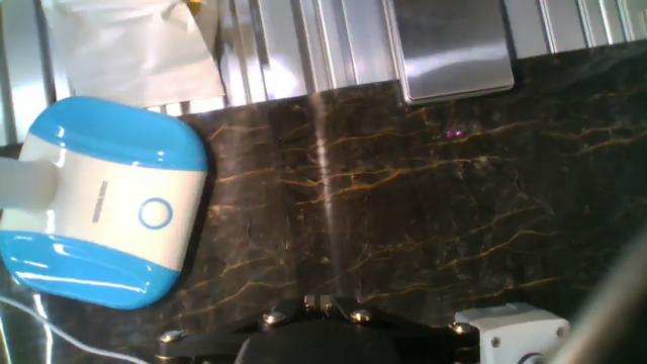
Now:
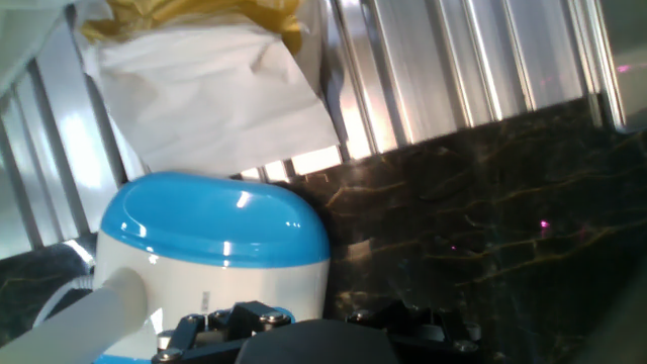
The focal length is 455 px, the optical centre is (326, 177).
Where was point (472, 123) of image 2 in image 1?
[317, 90]
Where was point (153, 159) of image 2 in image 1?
[80, 86]
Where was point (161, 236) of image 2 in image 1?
[76, 138]
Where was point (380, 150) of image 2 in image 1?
[253, 101]
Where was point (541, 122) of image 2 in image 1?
[360, 93]
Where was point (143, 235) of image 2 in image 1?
[62, 136]
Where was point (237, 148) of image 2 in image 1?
[146, 87]
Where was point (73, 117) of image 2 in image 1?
[23, 53]
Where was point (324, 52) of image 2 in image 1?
[219, 26]
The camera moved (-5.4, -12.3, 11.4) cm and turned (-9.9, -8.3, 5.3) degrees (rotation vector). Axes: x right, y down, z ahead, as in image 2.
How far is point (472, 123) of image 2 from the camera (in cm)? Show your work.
Same point in image 1: (317, 90)
Lens distortion: small
Corrected for the turn = (317, 90) rotated by (9.9, 8.3, -5.3) degrees = (372, 2)
Parallax in y = 2 - 123 = -121 px
Pixels from centre = 2 - 177 = -175 px
Depth = (focal length × move down - pixels from centre × move ahead) / parallax = (455 × (-12.3) - (-175) × 11.4) / (-121) = (-5596.5 - (-1995)) / (-121) = -3601.5 / (-121) = 29.8 cm
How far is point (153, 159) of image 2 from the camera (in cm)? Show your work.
Same point in image 1: (80, 86)
Lens distortion: small
Corrected for the turn = (80, 86) rotated by (9.9, 8.3, -5.3) degrees = (140, 30)
Parallax in y = 30 - 159 = -129 px
Pixels from centre = 30 - 177 = -147 px
Depth = (focal length × move down - pixels from centre × move ahead) / parallax = (455 × (-12.3) - (-147) × 11.4) / (-129) = (-5596.5 - (-1675.8)) / (-129) = -3920.7 / (-129) = 30.4 cm
